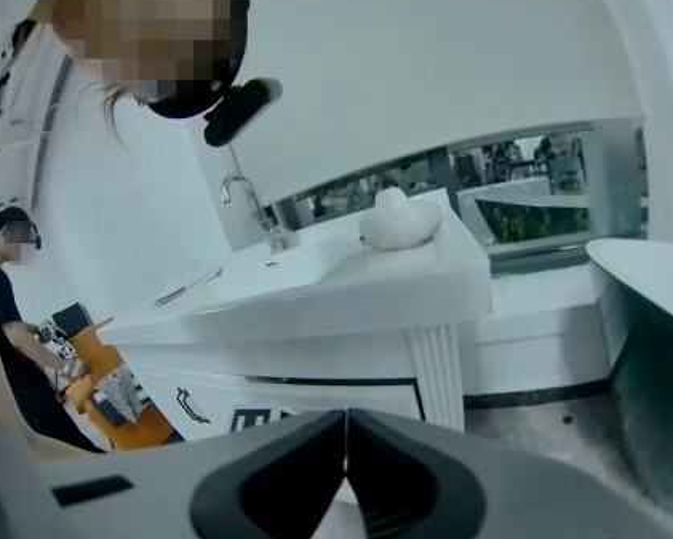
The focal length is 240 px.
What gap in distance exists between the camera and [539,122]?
538 mm

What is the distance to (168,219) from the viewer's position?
977 millimetres

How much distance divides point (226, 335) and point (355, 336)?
162 mm

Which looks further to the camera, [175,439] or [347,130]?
[175,439]

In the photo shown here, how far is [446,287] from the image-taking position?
0.543ft

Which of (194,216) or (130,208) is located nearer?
(194,216)

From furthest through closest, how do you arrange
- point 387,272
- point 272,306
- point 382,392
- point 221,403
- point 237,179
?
point 237,179 → point 221,403 → point 382,392 → point 272,306 → point 387,272

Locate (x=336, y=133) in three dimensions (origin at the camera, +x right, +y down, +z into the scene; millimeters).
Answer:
(-4, -470, 780)

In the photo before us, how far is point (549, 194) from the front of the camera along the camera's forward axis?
3.499 ft

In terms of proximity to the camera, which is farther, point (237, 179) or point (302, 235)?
point (302, 235)

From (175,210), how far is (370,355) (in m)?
1.063

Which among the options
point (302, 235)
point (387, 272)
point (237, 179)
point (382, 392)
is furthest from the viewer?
point (302, 235)

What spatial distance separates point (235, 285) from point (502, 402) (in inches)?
41.60

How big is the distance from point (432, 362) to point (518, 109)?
806mm

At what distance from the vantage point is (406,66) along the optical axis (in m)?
0.621

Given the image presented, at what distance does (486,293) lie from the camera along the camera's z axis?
0.157 m

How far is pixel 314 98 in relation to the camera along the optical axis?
2.485 feet

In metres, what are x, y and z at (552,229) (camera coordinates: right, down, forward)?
(1.252, -0.255, 1.106)

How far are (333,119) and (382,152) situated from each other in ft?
0.690

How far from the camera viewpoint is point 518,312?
61.1cm

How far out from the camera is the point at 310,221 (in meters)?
1.387

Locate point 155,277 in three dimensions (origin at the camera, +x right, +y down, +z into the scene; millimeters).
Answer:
(-1007, 32, 1182)

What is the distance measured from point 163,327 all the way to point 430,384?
0.406 meters
